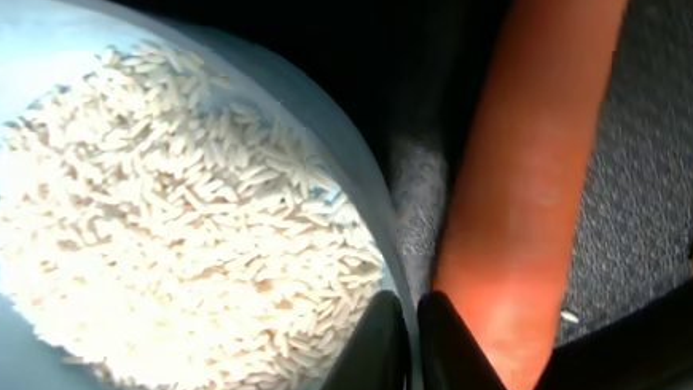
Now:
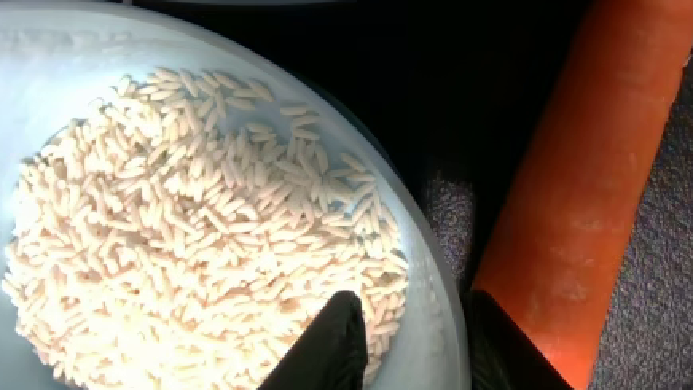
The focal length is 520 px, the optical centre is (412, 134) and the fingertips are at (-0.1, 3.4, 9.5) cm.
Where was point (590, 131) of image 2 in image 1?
[542, 40]
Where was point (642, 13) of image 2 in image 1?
out of view
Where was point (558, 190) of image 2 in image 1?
[521, 104]
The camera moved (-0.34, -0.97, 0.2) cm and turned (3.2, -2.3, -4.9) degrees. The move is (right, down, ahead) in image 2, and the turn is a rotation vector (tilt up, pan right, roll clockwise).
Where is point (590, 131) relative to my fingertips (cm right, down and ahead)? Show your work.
In image 1: (542, 40)
Lens distortion: small
With the camera's turn undone = (542, 40) rotated by (-3.2, 2.3, 4.9) degrees = (570, 81)
Shift in y = 81 − 131 = -50 px
Pixels from centre = 81 − 134 = -53 px
Depth = (focal length × move down − pixels from centre × move ahead) ÷ shift = (520 × (-0.97) − (-53) × 0.2) ÷ (-50) = (-504.4 − (-10.6)) ÷ (-50) = -493.8 ÷ (-50) = 9.9 cm
Right of the camera = (x − centre x) × depth ÷ focal length = (590 − 412) × 9.9 ÷ 520 = 3.4 cm
Down from the camera = (y − centre y) × depth ÷ focal length = (131 − 134) × 9.9 ÷ 520 = -0.1 cm
Offset = (right, down, depth) − fingertips = (3.4, -0.1, 9.9) − (-0.1, 3.4, 9.5) = (3.5, -3.5, 0.4) cm
Would closing now pinch that exact spot? no
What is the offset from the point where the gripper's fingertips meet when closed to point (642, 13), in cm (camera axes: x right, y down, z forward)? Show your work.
In image 1: out of view, so can't triangulate
Estimated depth ≈ 9.6 cm
Right of the camera = (x − centre x) × depth ÷ focal length = (642 − 412) × 9.6 ÷ 520 = 4.2 cm
Down from the camera = (y − centre y) × depth ÷ focal length = (13 − 134) × 9.6 ÷ 520 = -2.2 cm
Offset = (right, down, depth) − fingertips = (4.2, -2.2, 9.6) − (-0.1, 3.4, 9.5) = (4.3, -5.6, 0.1) cm
Would closing now pinch that exact spot? no
